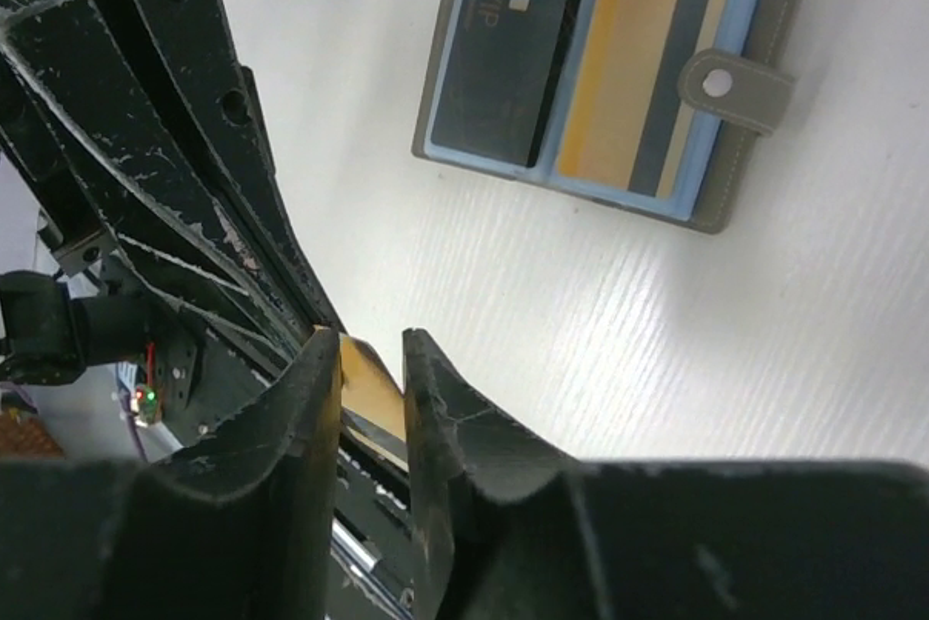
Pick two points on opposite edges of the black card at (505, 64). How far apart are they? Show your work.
Physical size ≈ 5.4 cm
Opposite edges: (450, 51), (559, 77)
Size in pixels = √((559 − 450)² + (77 − 51)²) = 112 px
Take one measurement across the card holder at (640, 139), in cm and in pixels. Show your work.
Physical size ≈ 16.2 cm
Opposite edges: (434, 36), (785, 106)
Size in pixels = √((785 − 434)² + (106 − 36)²) = 358 px
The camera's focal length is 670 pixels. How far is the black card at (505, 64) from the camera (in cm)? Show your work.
Distance = focal length × physical size ÷ size in pixels = 670 × 5.4 ÷ 112 = 32.3 cm
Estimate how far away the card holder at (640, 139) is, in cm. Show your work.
Distance = focal length × physical size ÷ size in pixels = 670 × 16.2 ÷ 358 = 30.3 cm
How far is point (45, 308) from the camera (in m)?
0.53
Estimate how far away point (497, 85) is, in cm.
31.8
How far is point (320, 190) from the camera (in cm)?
44.6
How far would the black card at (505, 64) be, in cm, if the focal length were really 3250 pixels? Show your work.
Distance = focal length × physical size ÷ size in pixels = 3250 × 5.4 ÷ 112 = 156.7 cm
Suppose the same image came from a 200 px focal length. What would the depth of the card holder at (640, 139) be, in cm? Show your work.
Distance = focal length × physical size ÷ size in pixels = 200 × 16.2 ÷ 358 = 9.1 cm
